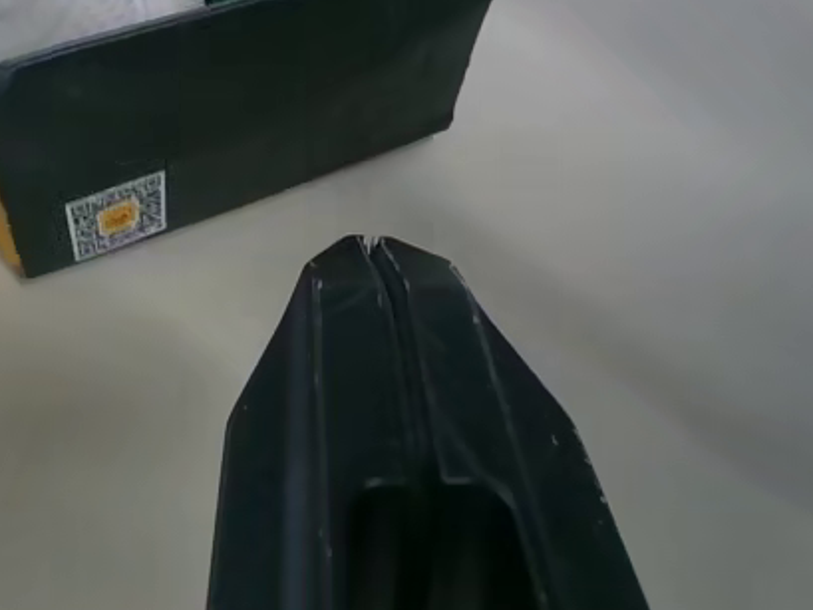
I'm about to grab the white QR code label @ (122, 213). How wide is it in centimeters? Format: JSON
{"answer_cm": 2}
